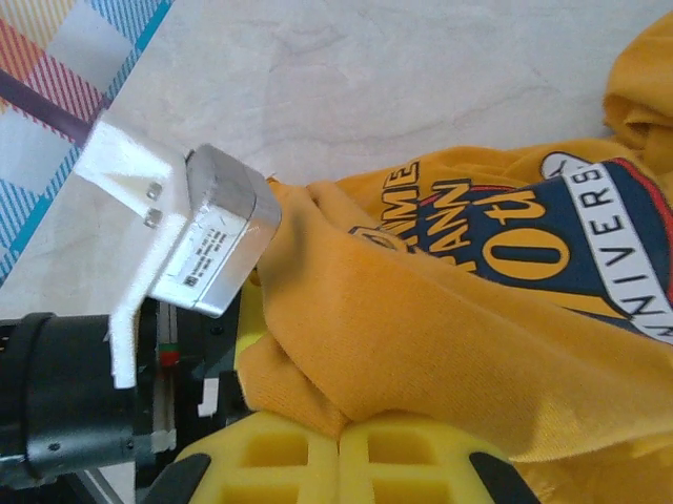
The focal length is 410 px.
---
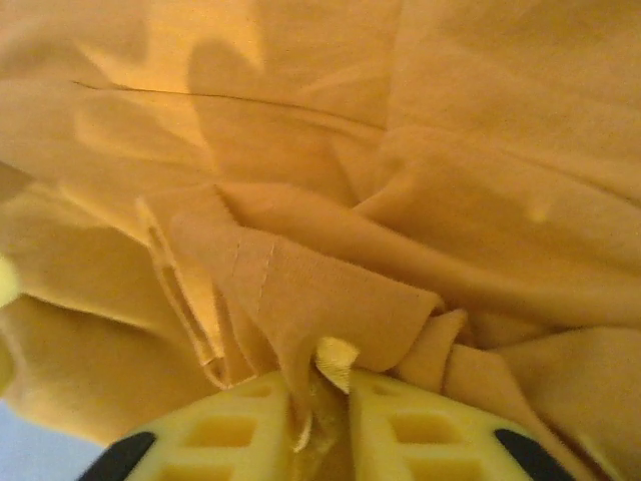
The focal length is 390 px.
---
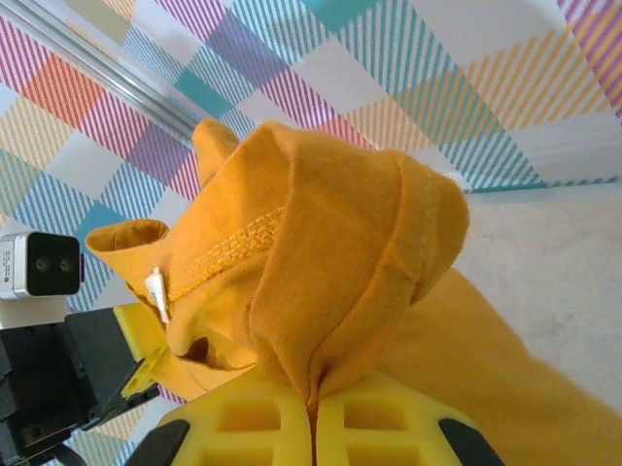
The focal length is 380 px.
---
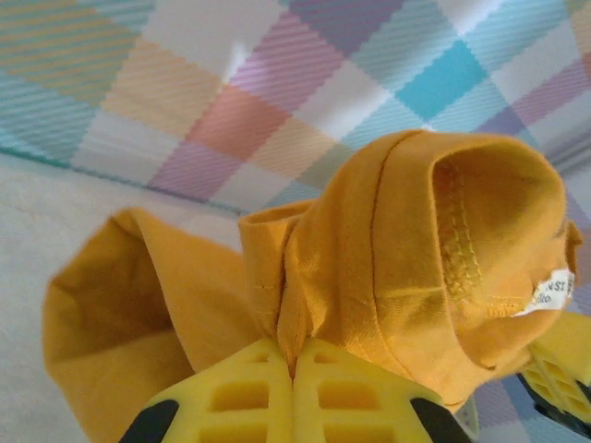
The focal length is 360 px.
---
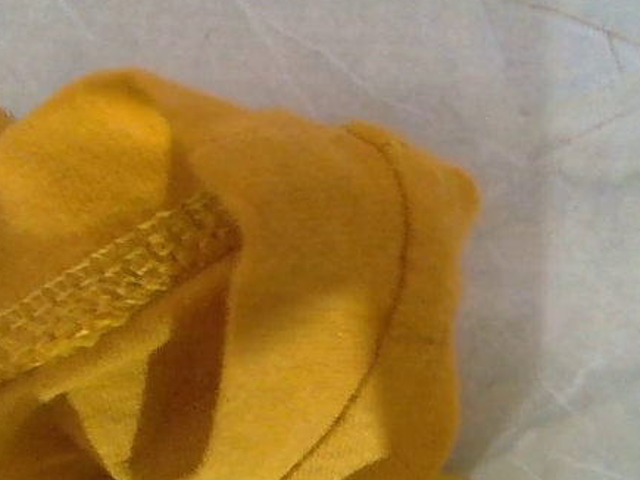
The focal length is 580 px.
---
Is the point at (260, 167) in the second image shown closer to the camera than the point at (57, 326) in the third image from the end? yes
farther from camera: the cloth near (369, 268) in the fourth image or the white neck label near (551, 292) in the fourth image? white neck label
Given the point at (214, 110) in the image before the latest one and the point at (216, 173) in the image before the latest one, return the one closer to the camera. point at (214, 110) in the image before the latest one
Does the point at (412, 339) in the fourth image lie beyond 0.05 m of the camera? yes
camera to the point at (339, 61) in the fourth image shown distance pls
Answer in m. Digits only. 0.364
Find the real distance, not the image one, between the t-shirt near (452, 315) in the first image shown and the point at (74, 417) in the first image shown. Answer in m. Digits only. 0.120
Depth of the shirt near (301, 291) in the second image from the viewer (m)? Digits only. 0.080
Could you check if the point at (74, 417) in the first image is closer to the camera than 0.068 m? no
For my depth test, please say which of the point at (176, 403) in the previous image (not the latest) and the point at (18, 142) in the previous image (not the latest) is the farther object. point at (18, 142) in the previous image (not the latest)
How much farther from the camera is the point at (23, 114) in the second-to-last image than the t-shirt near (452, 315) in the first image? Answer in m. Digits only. 0.239
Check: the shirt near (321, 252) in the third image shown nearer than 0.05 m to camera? no
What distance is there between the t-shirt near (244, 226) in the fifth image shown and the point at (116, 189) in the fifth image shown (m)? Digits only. 0.019
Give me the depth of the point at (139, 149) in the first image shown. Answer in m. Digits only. 0.125
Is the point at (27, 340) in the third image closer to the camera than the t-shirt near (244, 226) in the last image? no
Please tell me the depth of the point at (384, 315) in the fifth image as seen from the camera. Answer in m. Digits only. 0.070
